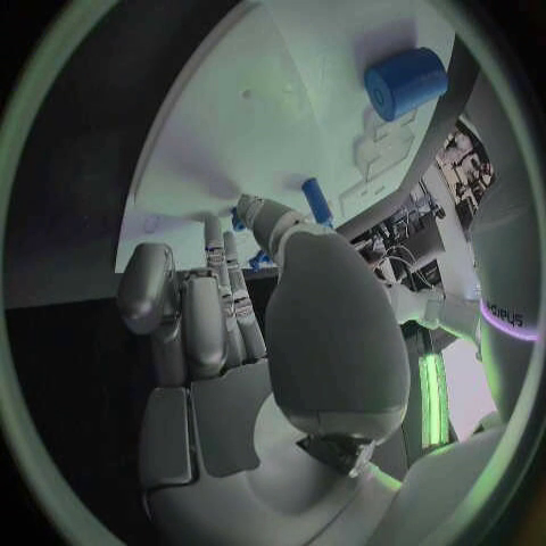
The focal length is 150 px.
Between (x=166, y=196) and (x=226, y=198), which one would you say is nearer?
(x=166, y=196)

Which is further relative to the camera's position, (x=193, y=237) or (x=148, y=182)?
(x=193, y=237)

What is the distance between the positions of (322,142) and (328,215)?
0.175 ft

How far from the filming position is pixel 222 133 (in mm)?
76

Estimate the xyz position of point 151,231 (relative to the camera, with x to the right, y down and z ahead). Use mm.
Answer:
(-112, -31, 119)

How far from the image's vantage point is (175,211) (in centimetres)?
11.4

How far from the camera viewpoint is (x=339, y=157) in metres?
0.135

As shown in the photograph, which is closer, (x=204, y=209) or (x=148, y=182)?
(x=148, y=182)

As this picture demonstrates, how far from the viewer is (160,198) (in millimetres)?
95

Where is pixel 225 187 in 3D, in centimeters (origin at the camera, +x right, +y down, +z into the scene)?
(-3.6, -5.6, 11.7)

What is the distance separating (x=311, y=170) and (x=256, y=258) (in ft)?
0.589

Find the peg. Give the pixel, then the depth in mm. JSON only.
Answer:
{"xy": [317, 201], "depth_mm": 133}

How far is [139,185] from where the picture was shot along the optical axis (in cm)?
7.7

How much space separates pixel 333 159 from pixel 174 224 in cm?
16.8

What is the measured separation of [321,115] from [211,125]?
78 mm

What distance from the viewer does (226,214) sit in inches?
5.78

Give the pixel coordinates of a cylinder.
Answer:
(406,83)

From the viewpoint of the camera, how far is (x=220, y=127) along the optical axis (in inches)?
2.87

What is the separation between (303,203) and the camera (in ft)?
0.622
